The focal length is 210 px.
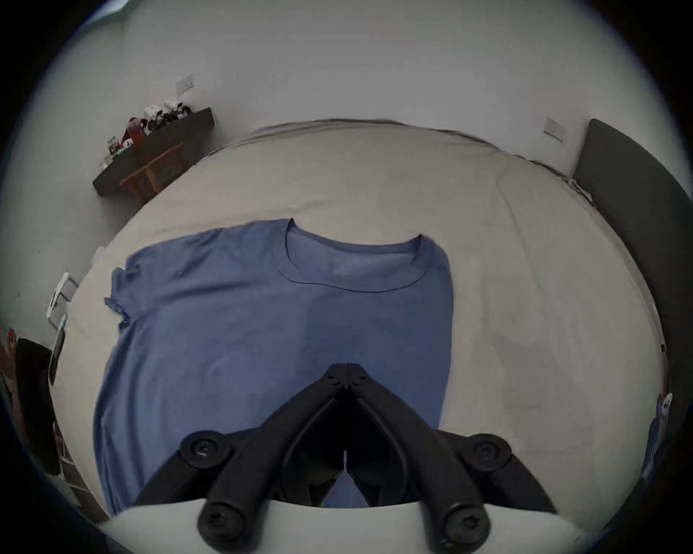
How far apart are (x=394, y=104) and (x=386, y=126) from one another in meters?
0.161

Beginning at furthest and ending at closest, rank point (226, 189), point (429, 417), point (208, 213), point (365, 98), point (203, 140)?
1. point (203, 140)
2. point (365, 98)
3. point (226, 189)
4. point (208, 213)
5. point (429, 417)

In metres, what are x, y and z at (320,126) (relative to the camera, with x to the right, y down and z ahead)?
(-0.119, -0.682, 0.757)

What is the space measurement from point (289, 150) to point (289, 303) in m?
0.555

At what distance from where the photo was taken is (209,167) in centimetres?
54.1

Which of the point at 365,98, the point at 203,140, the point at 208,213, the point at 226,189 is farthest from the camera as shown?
the point at 203,140

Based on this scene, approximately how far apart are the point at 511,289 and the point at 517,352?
8.6cm

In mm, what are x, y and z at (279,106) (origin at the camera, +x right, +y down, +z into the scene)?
(-357, -919, 806)

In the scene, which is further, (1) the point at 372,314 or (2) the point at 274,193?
(2) the point at 274,193

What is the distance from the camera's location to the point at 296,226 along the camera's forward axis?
0.930ft

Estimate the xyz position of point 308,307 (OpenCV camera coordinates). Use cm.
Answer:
(-3.7, 3.0, 19.8)

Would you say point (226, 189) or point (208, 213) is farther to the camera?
point (226, 189)

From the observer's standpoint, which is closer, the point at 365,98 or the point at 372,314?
the point at 372,314

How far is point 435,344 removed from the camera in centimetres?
17.0

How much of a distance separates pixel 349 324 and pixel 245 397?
115 millimetres

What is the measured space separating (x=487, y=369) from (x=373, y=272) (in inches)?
6.11

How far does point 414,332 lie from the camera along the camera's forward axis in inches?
7.02

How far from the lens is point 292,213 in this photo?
0.305 metres

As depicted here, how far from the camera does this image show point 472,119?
27.07 inches

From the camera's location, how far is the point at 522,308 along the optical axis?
7.29 inches

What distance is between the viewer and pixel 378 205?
0.314 meters

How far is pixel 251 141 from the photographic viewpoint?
694 mm

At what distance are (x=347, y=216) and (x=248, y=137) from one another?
33.69 inches
